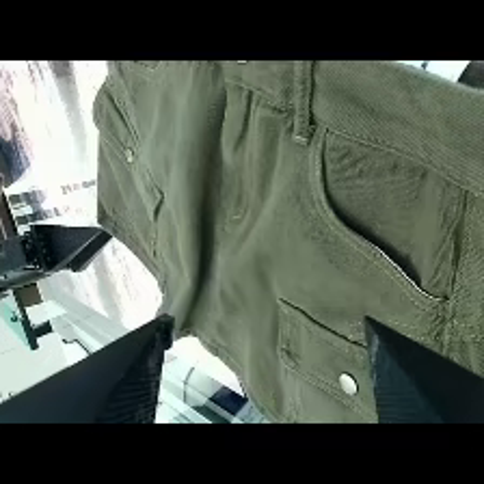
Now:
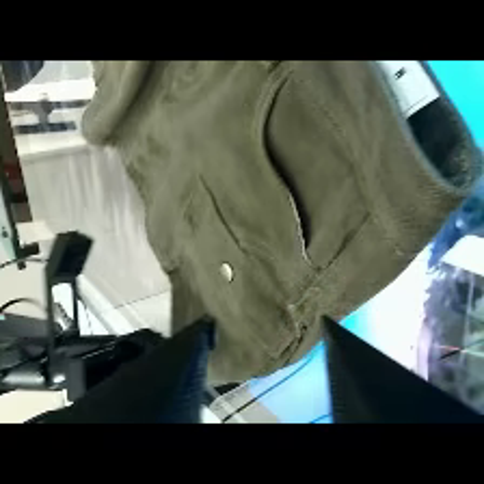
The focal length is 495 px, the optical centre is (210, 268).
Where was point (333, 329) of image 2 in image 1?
on the gripper
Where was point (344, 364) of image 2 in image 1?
on the gripper
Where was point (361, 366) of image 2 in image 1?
on the gripper
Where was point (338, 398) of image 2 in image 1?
on the gripper
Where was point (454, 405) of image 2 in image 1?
on the gripper
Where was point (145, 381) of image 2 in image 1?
on the gripper
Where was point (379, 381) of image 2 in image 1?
on the gripper
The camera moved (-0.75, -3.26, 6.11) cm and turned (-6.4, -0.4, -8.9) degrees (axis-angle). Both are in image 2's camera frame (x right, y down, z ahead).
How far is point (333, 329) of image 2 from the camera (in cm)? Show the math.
In image 1: it moves with the camera, so can't triangulate
Depth: about 15.2 cm
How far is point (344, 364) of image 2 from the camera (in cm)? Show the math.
In image 1: it moves with the camera, so can't triangulate
Depth: about 13.5 cm
